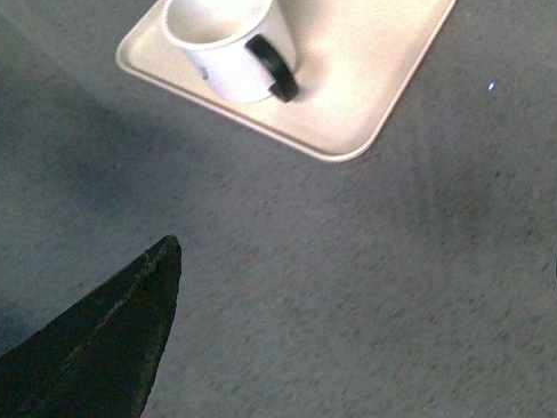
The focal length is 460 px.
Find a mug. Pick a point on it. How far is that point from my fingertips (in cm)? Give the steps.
Where the fingertips would meet: at (368, 251), depth ≈ 10.0 cm
Mug: at (222, 15), depth ≈ 40.0 cm
Forward = object depth - fingertip depth = 40.0 - 10.0 = 30.0 cm
Right of the fingertips ≈ -10.5 cm
Down from the fingertips ≈ -14.1 cm
Distance = sqrt(forward^2 + right^2 + down^2) = sqrt(30.0^2 + (-10.5)^2 + (-14.1)^2) = 34.8 cm
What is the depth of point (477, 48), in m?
0.40
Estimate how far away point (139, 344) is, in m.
0.08
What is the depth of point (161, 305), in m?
0.09
